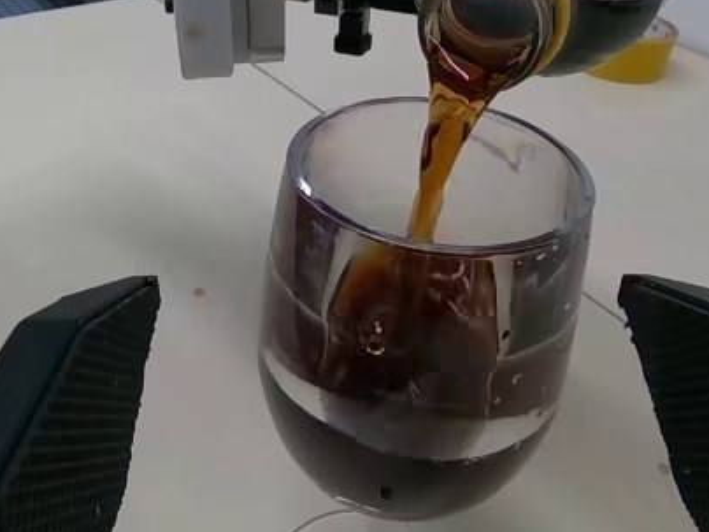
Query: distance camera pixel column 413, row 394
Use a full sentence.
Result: The distance between the camera and pixel column 413, row 394 comes out to 13.9 cm.
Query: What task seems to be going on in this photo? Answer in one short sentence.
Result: A dark drink is being poured into a cup.
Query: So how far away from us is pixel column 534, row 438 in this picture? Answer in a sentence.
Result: The camera sees pixel column 534, row 438 at a depth of 16.1 cm.
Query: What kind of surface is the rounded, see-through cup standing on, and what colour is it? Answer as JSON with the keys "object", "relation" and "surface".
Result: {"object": "cup", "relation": "on", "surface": "white tabletop"}
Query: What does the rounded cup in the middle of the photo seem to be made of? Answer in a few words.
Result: Clear glass
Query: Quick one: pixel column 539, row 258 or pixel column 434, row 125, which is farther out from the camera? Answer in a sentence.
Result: Between pixel column 434, row 125 and pixel column 539, row 258, the more distant from the lens is pixel column 434, row 125.
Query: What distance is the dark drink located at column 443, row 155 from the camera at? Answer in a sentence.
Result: Relative to the camera, the dark drink located at column 443, row 155 sits at a depth of 15.7 cm.
